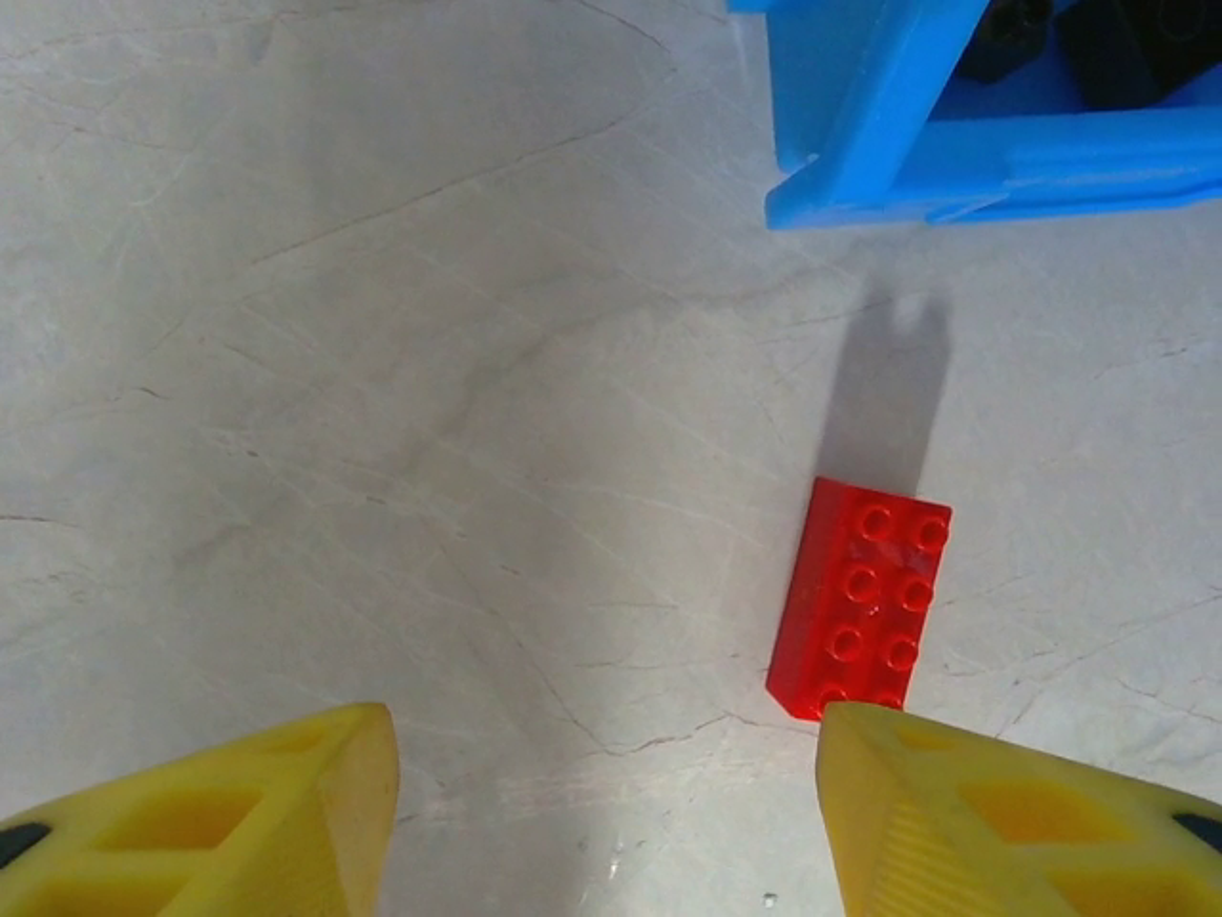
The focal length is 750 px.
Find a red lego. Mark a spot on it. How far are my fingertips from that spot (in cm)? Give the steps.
Where the fingertips would meet: at (606, 744), depth ≈ 9.3 cm
Red lego: at (871, 545), depth ≈ 19.3 cm
Ahead = object depth − fingertip depth = 19.3 − 9.3 = 10.0 cm
Right of the fingertips ≈ 6.9 cm
Down from the fingertips ≈ -1.3 cm
Distance = √(ahead² + right² + down²) = √(10.0² + 6.9² + (-1.3)²) = 12.2 cm
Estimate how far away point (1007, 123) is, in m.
0.151
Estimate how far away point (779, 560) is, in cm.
21.2
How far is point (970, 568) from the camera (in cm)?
22.1
